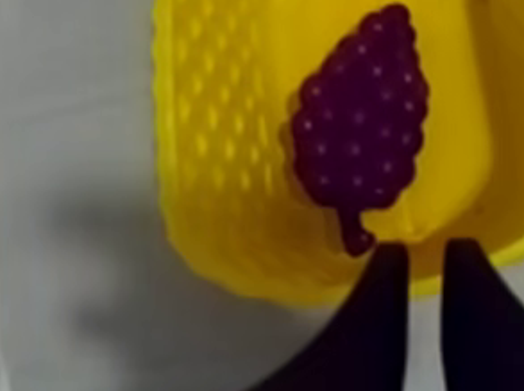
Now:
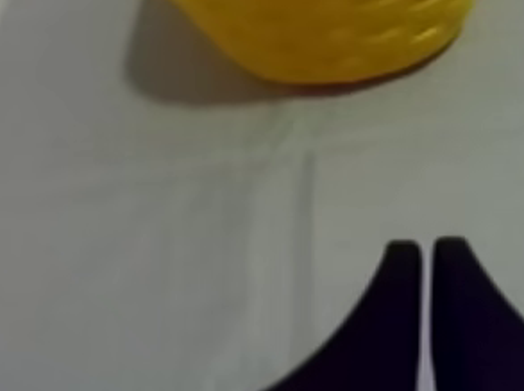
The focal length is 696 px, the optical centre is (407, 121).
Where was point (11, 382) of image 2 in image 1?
out of view
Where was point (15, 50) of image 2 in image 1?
[28, 177]
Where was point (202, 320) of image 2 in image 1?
out of view
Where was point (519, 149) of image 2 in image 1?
out of view
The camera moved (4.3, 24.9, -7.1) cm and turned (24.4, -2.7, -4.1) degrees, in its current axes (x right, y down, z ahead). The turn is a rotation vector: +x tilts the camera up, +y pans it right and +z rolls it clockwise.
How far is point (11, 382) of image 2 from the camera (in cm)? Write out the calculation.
In image 1: out of view, so can't triangulate
Depth by eye ≈ 29.5 cm
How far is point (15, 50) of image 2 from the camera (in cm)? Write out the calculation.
In image 1: (28, 177)
Lens distortion: too large to triangulate
Depth by eye ≈ 45.8 cm
